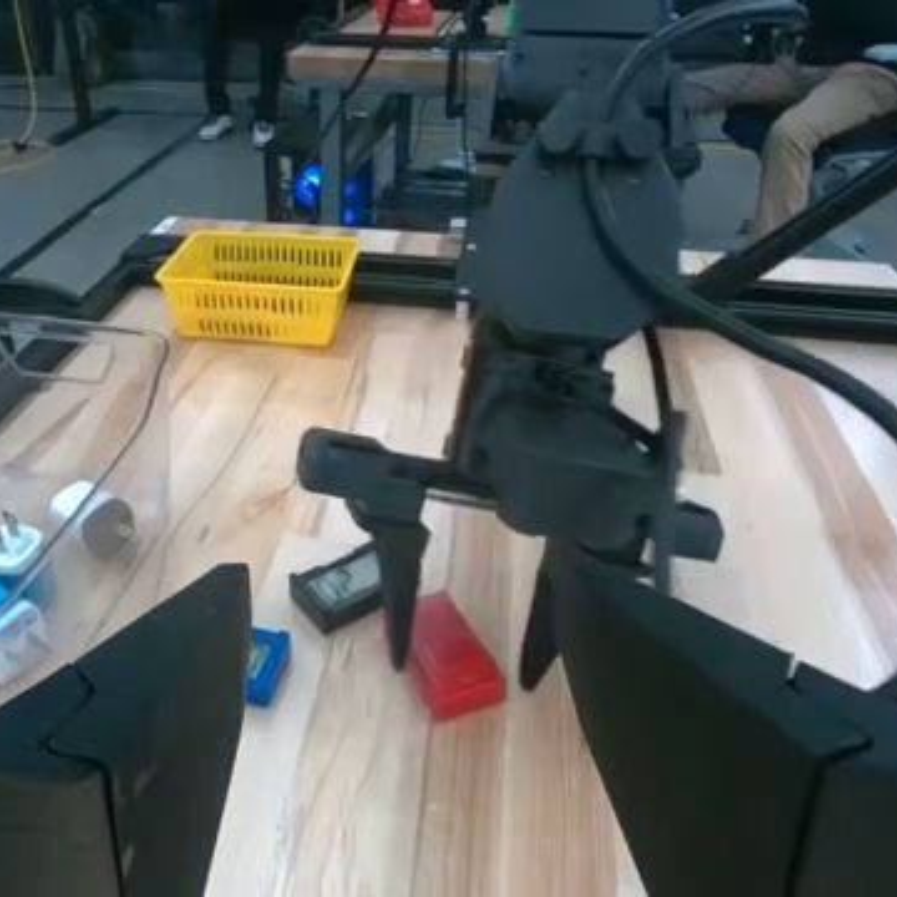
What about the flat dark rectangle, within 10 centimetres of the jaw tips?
No.
